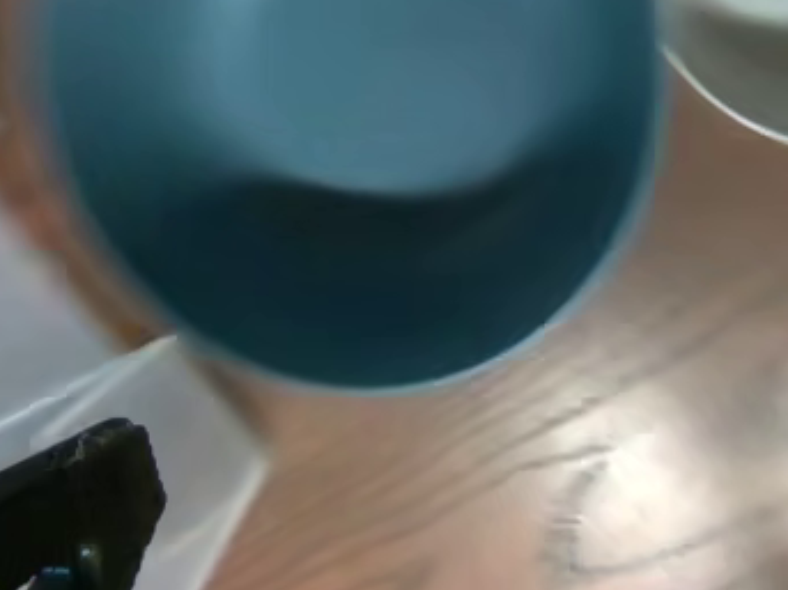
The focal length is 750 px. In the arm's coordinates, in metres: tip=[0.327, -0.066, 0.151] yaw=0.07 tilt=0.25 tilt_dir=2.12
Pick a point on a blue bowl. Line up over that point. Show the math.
Blue bowl: pixel (352, 106)
Where the gripper would land: (552, 253)
Gap right in the picture ≈ -0.071 m
Gap up in the picture ≈ 0.038 m
Picture right, in the arm's axes = (cos(yaw), sin(yaw)) = (cos(0.07), sin(0.07)) = (0.998, 0.070)
Picture up, in the arm's axes = (-sin(yaw), cos(yaw)) = (-0.070, 0.998)
Move = gap right × picture right + gap up × picture up = -0.071 × (0.998, 0.070) + 0.038 × (-0.070, 0.998) = (-0.074, 0.033) m
Target = tip + move = (0.327, -0.066) + (-0.074, 0.033) = (0.253, -0.033) m
Distance to move = √((-0.074)² + 0.033²) = 0.081 m
Lined up before moving (within 0.02 m)? 0.081 ≥ 0.02, so no
